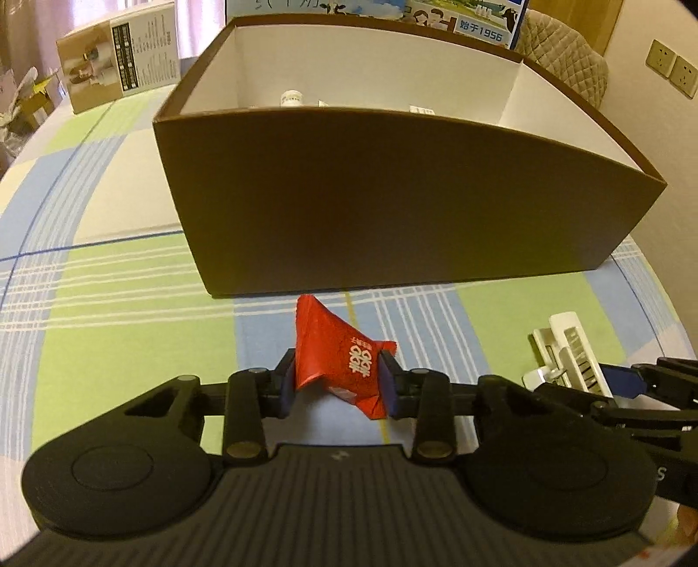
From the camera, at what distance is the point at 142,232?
21.5 centimetres

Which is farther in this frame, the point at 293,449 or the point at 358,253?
the point at 358,253

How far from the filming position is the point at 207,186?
0.402ft

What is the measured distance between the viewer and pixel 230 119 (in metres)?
0.100

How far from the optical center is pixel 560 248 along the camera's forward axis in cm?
20.2

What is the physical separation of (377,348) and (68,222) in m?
0.279

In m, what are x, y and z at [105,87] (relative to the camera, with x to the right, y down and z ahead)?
(-0.341, -0.277, 0.317)

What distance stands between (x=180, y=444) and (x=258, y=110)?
0.103m

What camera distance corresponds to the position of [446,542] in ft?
0.120

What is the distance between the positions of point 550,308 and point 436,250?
0.118 metres

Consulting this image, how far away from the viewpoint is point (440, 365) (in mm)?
181

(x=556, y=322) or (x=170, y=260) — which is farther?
(x=170, y=260)

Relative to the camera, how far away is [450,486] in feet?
0.162

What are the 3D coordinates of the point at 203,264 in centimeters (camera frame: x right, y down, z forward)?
(-7.3, -0.8, 16.3)

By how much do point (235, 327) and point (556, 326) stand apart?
0.649 feet

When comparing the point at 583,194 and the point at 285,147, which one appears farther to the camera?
the point at 583,194

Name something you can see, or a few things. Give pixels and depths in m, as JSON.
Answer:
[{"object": "red snack packet", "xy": [344, 357], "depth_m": 0.140}]

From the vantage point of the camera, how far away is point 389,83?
318mm
